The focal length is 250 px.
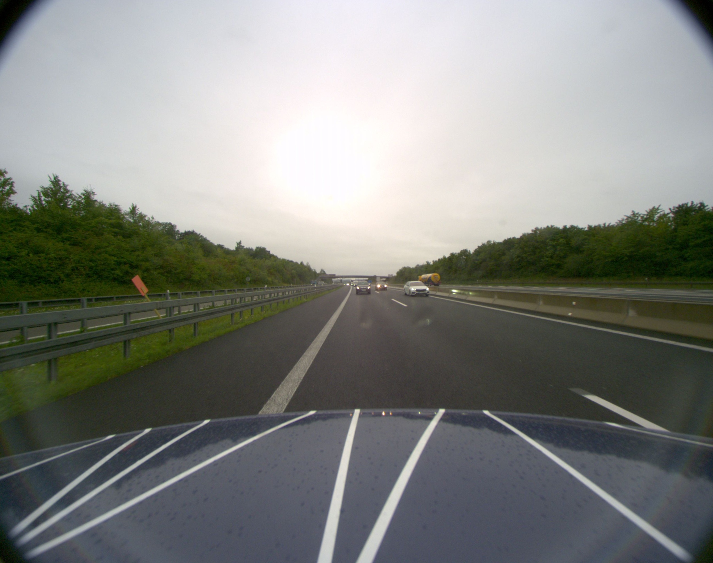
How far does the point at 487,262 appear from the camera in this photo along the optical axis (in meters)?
71.1

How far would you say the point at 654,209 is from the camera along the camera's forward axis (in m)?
39.3

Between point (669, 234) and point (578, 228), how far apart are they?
13773 millimetres

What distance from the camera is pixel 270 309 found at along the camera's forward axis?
14.7m

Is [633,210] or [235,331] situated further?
[633,210]

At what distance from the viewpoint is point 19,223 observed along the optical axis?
1827cm

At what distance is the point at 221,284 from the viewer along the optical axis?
40339mm

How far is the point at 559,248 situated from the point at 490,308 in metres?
51.3

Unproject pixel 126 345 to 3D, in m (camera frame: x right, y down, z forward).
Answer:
(-4.74, 1.25, 5.13)

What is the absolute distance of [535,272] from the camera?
55.8 meters

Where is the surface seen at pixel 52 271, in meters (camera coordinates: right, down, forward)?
(-21.92, -0.94, 17.98)

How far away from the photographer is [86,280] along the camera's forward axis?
2053cm

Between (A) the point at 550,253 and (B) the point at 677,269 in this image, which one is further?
(A) the point at 550,253

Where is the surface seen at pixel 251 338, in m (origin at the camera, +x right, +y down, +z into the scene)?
(-3.29, 1.68, 7.73)

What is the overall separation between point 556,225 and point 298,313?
215ft

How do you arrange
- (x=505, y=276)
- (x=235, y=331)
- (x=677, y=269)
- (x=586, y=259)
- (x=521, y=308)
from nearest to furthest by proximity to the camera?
1. (x=235, y=331)
2. (x=521, y=308)
3. (x=677, y=269)
4. (x=586, y=259)
5. (x=505, y=276)

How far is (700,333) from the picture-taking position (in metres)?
5.72

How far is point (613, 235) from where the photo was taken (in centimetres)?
4345

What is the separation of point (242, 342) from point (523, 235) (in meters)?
73.3

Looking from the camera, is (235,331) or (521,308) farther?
(521,308)

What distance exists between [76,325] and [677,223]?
195ft

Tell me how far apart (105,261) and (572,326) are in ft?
105

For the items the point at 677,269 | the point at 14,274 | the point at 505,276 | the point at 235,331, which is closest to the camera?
the point at 235,331
